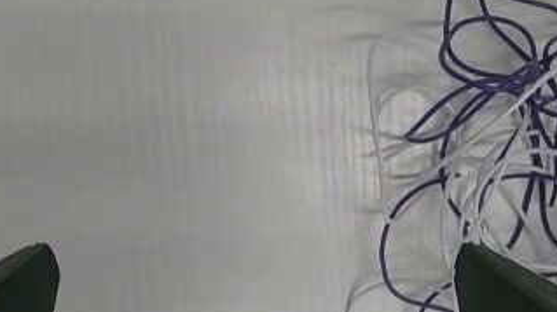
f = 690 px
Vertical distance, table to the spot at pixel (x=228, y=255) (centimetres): 0.0
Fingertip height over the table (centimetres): 11.9
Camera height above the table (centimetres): 26.6
